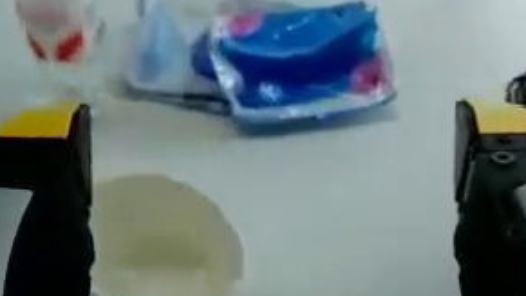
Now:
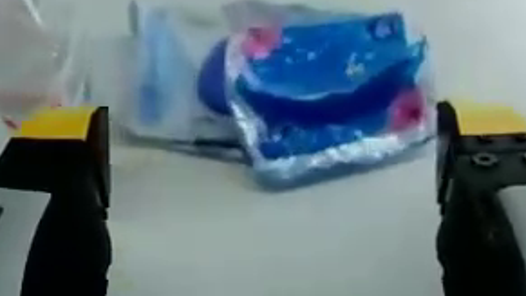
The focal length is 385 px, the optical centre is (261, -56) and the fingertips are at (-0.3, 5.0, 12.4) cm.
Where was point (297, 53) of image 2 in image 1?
[274, 29]
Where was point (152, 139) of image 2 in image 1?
[147, 92]
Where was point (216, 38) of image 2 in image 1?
[206, 24]
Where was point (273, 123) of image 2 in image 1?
[251, 81]
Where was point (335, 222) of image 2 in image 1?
[304, 165]
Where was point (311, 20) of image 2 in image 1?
[289, 9]
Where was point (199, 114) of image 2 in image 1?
[189, 76]
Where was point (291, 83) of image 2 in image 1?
[265, 47]
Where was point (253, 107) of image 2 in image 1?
[233, 64]
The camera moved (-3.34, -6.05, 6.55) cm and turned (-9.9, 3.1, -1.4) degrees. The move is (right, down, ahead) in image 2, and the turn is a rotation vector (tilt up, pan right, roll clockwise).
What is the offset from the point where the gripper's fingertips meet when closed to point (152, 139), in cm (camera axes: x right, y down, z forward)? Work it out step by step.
In image 1: (147, 92)
Lens distortion: too large to triangulate
Depth by eye ~ 21.8 cm
Right of the camera ~ -7.0 cm
Down from the camera ~ 12.6 cm
From the fingertips = (right, down, depth) - fingertips = (-7.0, 12.6, 21.8) - (-0.3, 5.0, 12.4) = (-6.7, 7.6, 9.4) cm
If I closed now, would that point be between the fingertips? no
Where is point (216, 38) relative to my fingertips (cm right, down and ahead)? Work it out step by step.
In image 1: (206, 24)
Lens distortion: small
Corrected for the turn = (206, 24) rotated by (9.9, -3.1, 1.4) degrees = (185, -45)
Parallax in y = -45 - 38 = -83 px
Pixels from centre = -45 - (-56) = 11 px
Depth = (focal length * move down - pixels from centre * move ahead) / parallax = (385 * (-6.05) - 11 * 6.55) / (-83) = (-2329.25 - 72.05) / (-83) = -2401.3 / (-83) = 28.9 cm
Right of the camera ~ -3.5 cm
Down from the camera ~ 7.3 cm
From the fingertips = (right, down, depth) - fingertips = (-3.5, 7.3, 28.9) - (-0.3, 5.0, 12.4) = (-3.2, 2.3, 16.5) cm
If I closed now, would that point be between the fingertips? no
